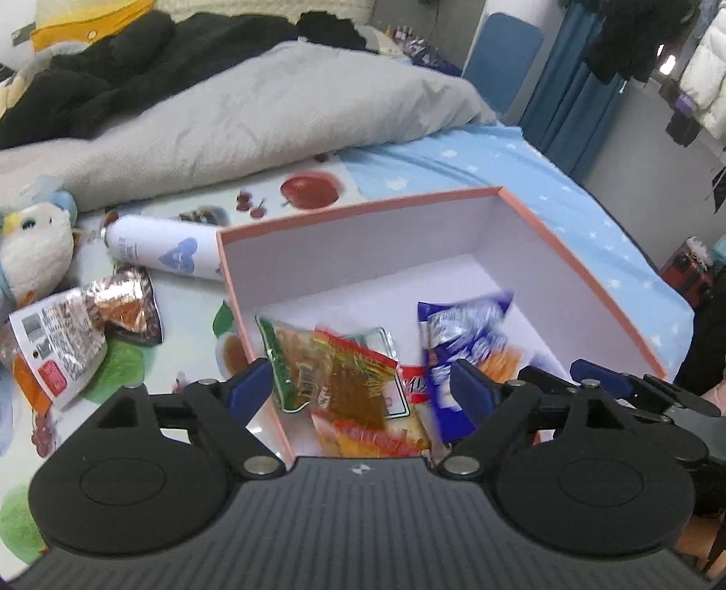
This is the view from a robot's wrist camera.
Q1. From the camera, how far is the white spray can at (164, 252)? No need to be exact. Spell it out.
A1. twelve inches

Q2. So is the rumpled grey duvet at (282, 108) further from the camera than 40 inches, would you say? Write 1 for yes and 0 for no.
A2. 0

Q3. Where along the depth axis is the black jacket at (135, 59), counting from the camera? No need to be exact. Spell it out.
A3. eighteen inches

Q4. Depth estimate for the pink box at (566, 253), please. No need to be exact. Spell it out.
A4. thirteen inches

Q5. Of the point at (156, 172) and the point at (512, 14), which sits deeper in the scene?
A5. the point at (512, 14)

